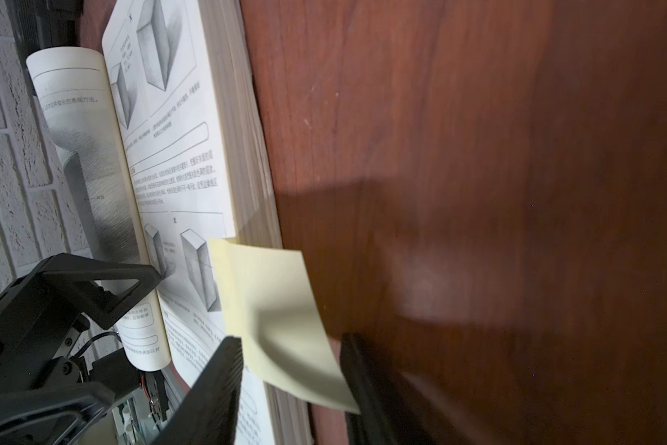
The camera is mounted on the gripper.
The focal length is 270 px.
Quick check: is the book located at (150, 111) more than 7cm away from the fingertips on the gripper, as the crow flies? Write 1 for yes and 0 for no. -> 1
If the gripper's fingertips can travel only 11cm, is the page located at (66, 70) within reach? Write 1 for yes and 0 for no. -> 0
